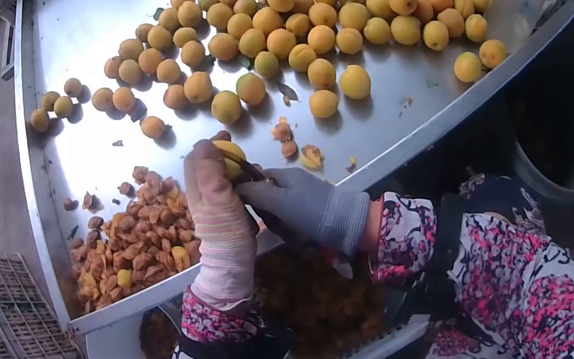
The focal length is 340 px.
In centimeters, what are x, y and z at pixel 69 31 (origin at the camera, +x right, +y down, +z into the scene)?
(-50.2, -33.0, 60.8)

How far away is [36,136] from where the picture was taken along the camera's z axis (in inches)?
20.86

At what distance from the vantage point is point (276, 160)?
1.541ft

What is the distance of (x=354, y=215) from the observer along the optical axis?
0.908 ft

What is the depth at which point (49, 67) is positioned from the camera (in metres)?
0.593

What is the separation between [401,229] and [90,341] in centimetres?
65.4

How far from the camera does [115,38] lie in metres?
0.572

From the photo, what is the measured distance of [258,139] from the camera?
1.607 feet

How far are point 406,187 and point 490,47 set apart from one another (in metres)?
0.295

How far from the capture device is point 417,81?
451mm

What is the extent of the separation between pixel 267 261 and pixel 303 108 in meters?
0.359

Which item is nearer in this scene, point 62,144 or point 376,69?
point 376,69

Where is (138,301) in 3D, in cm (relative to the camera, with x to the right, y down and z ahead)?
(-18.8, 16.7, 39.4)

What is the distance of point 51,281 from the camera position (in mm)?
422

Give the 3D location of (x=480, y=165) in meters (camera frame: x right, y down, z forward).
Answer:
(0.395, -0.013, 0.605)

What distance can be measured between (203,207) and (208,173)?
30mm

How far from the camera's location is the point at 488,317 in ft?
0.834

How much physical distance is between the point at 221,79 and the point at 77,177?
31.5 cm

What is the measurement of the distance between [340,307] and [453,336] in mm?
274
